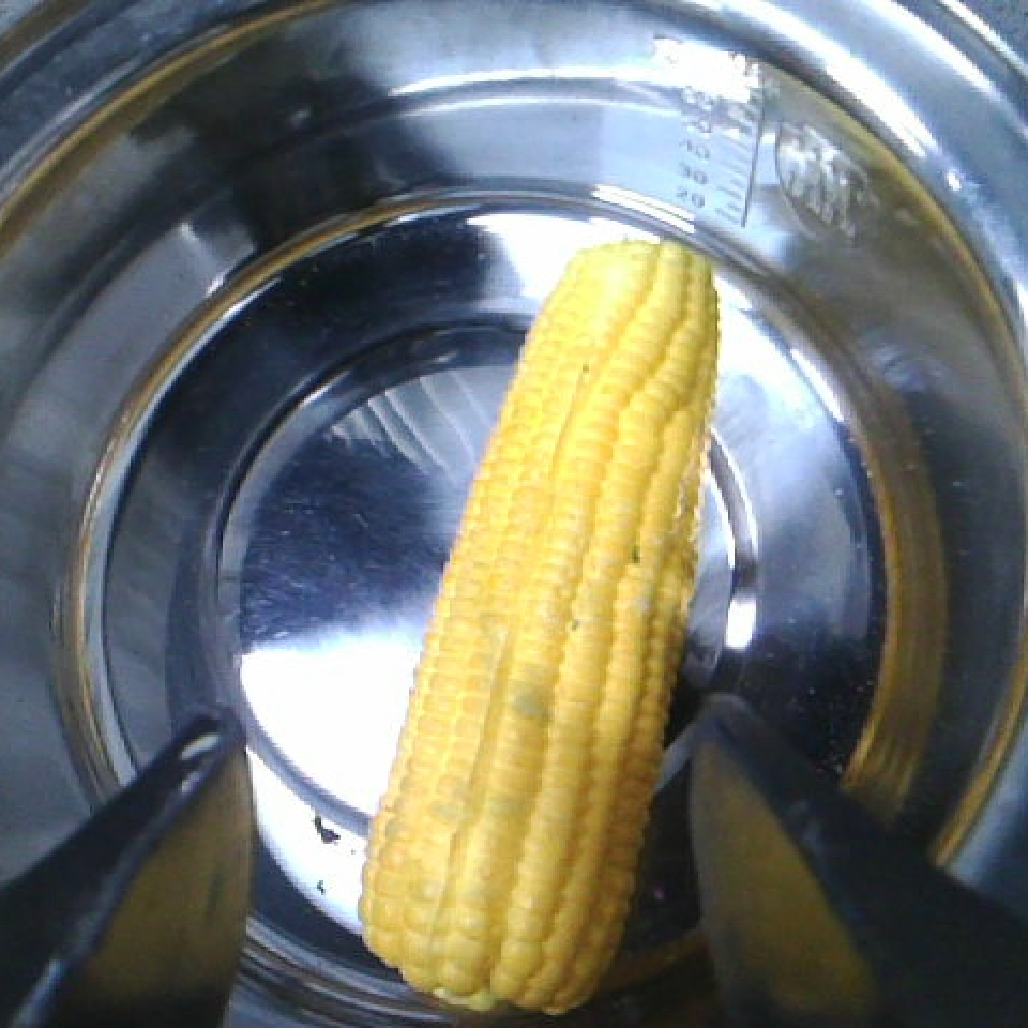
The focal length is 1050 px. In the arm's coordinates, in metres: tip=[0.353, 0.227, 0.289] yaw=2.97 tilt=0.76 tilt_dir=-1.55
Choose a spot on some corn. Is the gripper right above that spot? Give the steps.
Corn: at (510, 823)
Going straight down, the gripper lands at: (544, 822)
Offset right in the image ~ -0.005 m
Offset up in the image ~ 0.000 m
Image right, in the arm's axes = (cos(yaw), sin(yaw)) = (cos(2.97), sin(2.97)) = (-0.985, 0.171)
Image up, in the arm's axes = (-sin(yaw), cos(yaw)) = (-0.171, -0.985)
Move = offset right * image right + offset up * image up = -0.005 * (-0.985, 0.171) + 0.000 * (-0.171, -0.985) = (0.005, -0.001) m
Goal = tip + move = (0.353, 0.227) + (0.005, -0.001) = (0.358, 0.226) m
Distance to move = sqrt(0.005**2 + (-0.001)**2) = 0.005 m
Lined up (within 0.02 m)? 0.005 < 0.02, so yes
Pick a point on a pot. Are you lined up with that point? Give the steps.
Pot: at (144, 354)
Going straight down, the gripper lands at: (544, 822)
Offset right in the image ~ -0.090 m
Offset up in the image ~ 0.112 m
Image right, in the arm's axes = (cos(yaw), sin(yaw)) = (cos(2.97), sin(2.97)) = (-0.985, 0.171)
Image up, in the arm's axes = (-sin(yaw), cos(yaw)) = (-0.171, -0.985)
Move = offset right * image right + offset up * image up = -0.090 * (-0.985, 0.171) + 0.112 * (-0.171, -0.985) = (0.069, -0.126) m
Goal = tip + move = (0.353, 0.227) + (0.069, -0.126) = (0.422, 0.101) m
Distance to move = sqrt(0.069**2 + (-0.126)**2) = 0.144 m
Lined up (within 0.02 m)? 0.144 >= 0.02, so no
